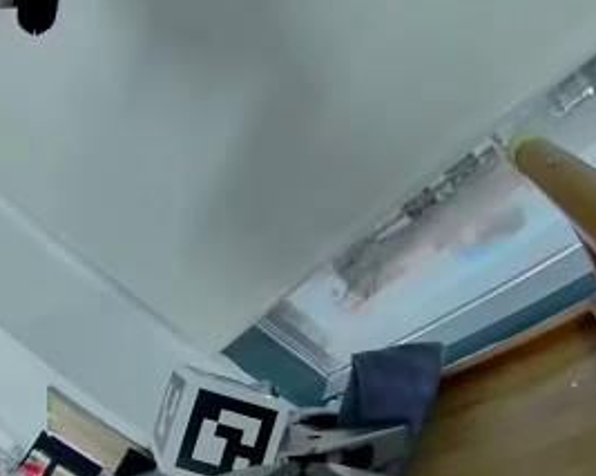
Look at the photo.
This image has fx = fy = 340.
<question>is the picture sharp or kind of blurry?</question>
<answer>it's fairly blurry and soft, with little fine detail.</answer>
<question>Please give distance of the surface at (106, 222) from the cloth seen at (391, 381).</question>
<answer>About 56.2 cm</answer>
<question>Need to know the nearer one: the surface at (237, 204) or the surface at (106, 222).</question>
<answer>The surface at (237, 204)</answer>
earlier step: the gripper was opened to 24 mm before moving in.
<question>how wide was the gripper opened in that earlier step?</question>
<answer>it was opened to 24 mm.</answer>
<question>Which is more close to camera, the surface at (253, 220) or the cloth seen at (391, 381)?</question>
<answer>The cloth seen at (391, 381)</answer>
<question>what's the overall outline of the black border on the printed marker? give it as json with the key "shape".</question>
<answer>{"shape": "square"}</answer>
<question>What's the camera's distance to the surface at (414, 1)?</question>
<answer>About 29.7 cm</answer>
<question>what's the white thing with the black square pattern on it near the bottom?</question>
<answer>a cube with a fiducial marker</answer>
